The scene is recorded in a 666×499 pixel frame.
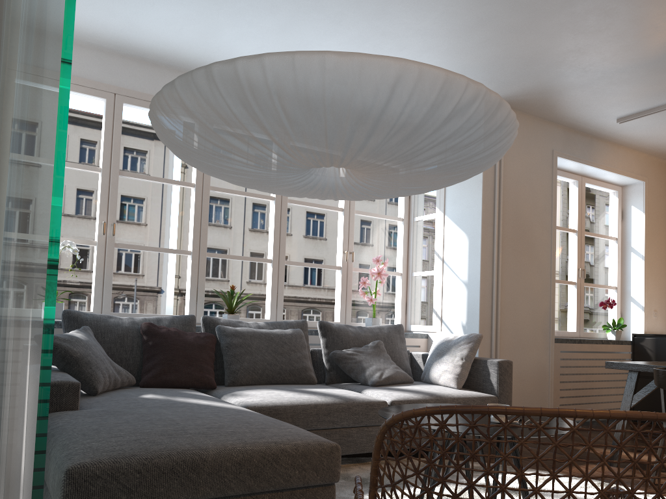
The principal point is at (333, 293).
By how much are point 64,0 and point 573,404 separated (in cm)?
565

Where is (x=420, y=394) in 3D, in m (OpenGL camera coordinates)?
(0.57, -0.66, -3.76)

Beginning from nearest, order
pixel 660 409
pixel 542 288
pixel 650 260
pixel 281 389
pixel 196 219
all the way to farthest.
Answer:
pixel 281 389
pixel 196 219
pixel 542 288
pixel 660 409
pixel 650 260

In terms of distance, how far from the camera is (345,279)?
5.19 m

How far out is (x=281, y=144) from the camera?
198 cm

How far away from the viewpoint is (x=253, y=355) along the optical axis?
3.78 metres

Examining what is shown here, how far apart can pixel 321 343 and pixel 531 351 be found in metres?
1.98

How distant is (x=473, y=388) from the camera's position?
422 centimetres

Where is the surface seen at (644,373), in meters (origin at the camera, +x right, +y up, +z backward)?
(3.09, -0.80, -5.70)

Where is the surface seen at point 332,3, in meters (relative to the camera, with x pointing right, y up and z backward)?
(-0.01, 1.75, -3.47)

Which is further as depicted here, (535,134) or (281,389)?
(535,134)

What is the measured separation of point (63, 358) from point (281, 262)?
2203 millimetres

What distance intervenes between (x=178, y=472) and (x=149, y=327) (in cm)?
189

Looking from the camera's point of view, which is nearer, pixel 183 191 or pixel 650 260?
pixel 650 260

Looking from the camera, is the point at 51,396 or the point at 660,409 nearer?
the point at 51,396

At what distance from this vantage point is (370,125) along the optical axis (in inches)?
72.5

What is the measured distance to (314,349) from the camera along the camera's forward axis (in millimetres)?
4383

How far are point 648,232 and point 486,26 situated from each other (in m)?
3.54

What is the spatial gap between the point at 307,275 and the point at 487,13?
167ft

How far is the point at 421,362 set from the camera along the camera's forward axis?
4.73 meters

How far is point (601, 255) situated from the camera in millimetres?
49558

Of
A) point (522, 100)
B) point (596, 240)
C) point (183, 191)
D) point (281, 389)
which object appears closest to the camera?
point (281, 389)

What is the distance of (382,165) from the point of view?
2149mm
